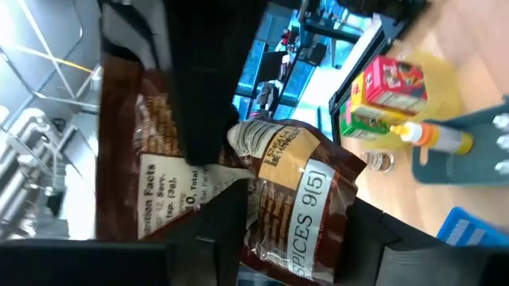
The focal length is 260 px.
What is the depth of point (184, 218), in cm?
9.9
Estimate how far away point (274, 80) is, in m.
2.605
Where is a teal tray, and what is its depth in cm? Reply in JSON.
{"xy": [465, 170], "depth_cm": 37.7}
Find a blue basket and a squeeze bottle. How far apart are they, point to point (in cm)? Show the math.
Blue basket: at (464, 231), depth ≈ 33.0 cm
Squeeze bottle: at (444, 139), depth ≈ 36.7 cm
Difference in the image plane ≈ 12.0 cm
Depth difference = 36.7 − 33.0 = 3.7 cm
Total distance = √(difference in the image plane² + depth difference²) = √(12.0² + 3.7²) = 12.6 cm
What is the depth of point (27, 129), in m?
2.581
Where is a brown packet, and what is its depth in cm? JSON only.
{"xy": [306, 170], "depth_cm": 8.2}
